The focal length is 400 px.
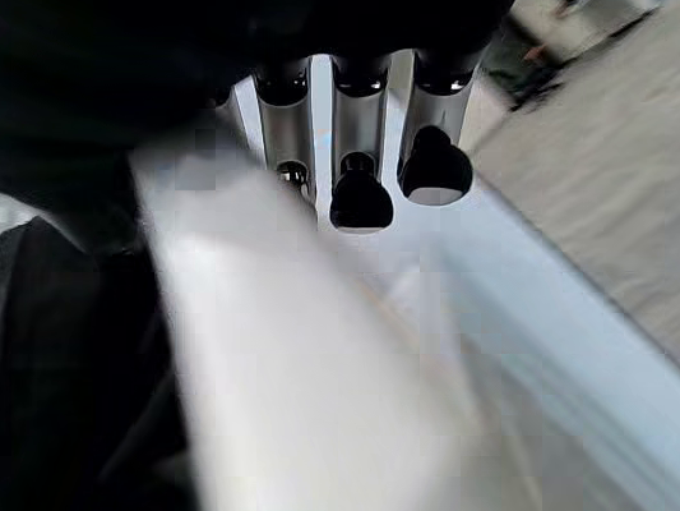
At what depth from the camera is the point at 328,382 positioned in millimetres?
79

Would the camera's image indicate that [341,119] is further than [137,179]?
Yes

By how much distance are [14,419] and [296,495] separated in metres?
0.09

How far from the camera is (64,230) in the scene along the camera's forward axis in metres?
0.09

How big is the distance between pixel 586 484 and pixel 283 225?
0.913ft

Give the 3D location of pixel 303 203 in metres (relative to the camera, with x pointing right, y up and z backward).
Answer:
(-0.007, 0.010, -0.076)

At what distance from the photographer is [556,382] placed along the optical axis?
327 millimetres

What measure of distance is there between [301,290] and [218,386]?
0.03m

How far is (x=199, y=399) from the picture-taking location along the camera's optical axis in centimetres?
7.8

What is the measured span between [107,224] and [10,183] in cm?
1.9

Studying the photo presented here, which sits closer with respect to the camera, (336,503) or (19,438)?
(336,503)

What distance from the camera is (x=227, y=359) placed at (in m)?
0.08

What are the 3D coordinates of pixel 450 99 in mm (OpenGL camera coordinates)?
(29, 41, -111)

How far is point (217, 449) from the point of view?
7.6 cm

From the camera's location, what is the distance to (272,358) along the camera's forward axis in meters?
0.08

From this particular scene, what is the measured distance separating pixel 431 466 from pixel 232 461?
0.04 m

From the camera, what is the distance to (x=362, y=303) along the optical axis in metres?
0.08

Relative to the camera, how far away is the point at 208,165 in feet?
0.23

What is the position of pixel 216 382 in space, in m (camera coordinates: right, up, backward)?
(-0.024, -0.025, -0.077)

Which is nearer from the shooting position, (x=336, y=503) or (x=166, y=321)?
(x=336, y=503)
